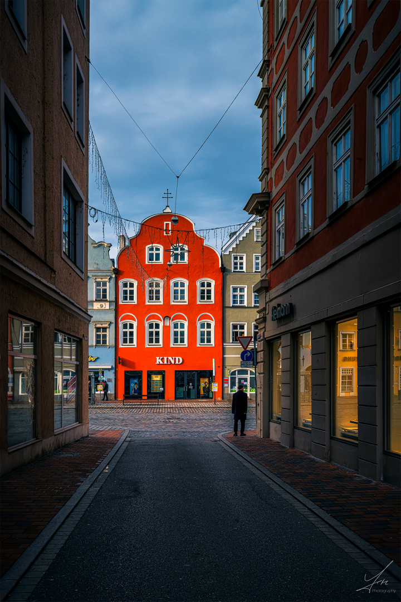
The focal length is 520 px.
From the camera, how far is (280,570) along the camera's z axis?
4.56 m

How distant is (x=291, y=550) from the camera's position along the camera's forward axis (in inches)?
201

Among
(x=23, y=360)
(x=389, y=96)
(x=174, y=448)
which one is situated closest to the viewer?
(x=389, y=96)

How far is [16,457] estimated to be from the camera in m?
9.43

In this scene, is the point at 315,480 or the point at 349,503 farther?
the point at 315,480

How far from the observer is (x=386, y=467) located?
8.08 meters

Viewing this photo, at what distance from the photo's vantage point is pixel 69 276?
46.8 ft

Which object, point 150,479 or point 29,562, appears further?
point 150,479

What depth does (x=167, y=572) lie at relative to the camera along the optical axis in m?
4.50

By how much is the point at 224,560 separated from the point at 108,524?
5.94 feet

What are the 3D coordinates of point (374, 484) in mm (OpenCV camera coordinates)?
(2698, 2836, 8117)

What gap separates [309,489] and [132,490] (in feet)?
8.88

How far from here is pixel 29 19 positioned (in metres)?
10.3

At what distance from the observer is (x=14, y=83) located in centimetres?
939

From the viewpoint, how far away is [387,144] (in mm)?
8305

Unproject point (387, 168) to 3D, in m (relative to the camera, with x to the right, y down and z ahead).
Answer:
(2.85, -2.03, 8.00)

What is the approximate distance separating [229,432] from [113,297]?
2523 centimetres

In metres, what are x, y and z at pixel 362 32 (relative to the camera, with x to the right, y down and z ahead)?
(2.86, -4.74, 9.25)

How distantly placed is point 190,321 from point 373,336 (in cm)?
3401

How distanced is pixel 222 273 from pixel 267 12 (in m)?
26.2

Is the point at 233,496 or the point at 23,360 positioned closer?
the point at 233,496

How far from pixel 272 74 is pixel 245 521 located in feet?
48.4

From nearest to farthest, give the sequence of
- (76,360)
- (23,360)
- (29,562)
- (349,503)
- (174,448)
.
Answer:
(29,562)
(349,503)
(23,360)
(174,448)
(76,360)
